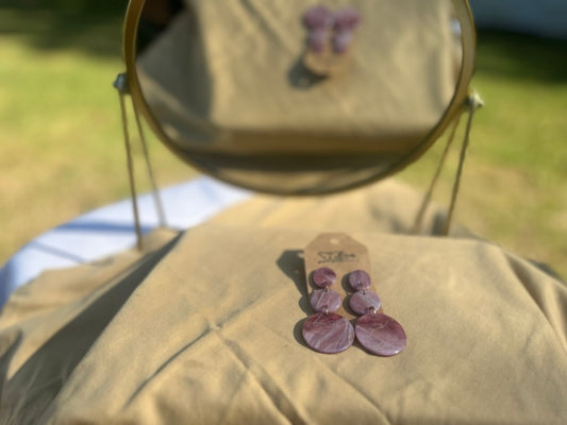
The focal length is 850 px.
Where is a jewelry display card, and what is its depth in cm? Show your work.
Location: (339, 264)
Opposite edges: (323, 234), (357, 316)
Size in pixels = √((357 - 323)² + (316 - 234)²) = 89 px
True size ≈ 5.5 cm
Distance = focal length × true size / size in pixels = 850 × 5.5 / 89 = 52.5 cm
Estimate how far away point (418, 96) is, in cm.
74.5
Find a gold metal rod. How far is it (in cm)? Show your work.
Location: (131, 167)
Opposite edges: (118, 90), (139, 250)
Size in pixels = √((139 - 118)² + (250 - 90)²) = 161 px
True size ≈ 11.7 cm
Distance = focal length × true size / size in pixels = 850 × 11.7 / 161 = 61.8 cm
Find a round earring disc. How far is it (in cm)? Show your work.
Location: (328, 333)
Opposite edges: (302, 329), (353, 337)
Size in pixels = √((353 - 302)² + (337 - 329)²) = 52 px
True size ≈ 2.9 cm
Distance = focal length × true size / size in pixels = 850 × 2.9 / 52 = 47.4 cm
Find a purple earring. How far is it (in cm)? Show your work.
Location: (373, 321)
Opposite edges: (351, 272), (392, 355)
Size in pixels = √((392 - 351)² + (355 - 272)²) = 93 px
True size ≈ 5.2 cm
Distance = focal length × true size / size in pixels = 850 × 5.2 / 93 = 47.5 cm
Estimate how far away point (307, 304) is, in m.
0.49
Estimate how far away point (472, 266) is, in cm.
53.0
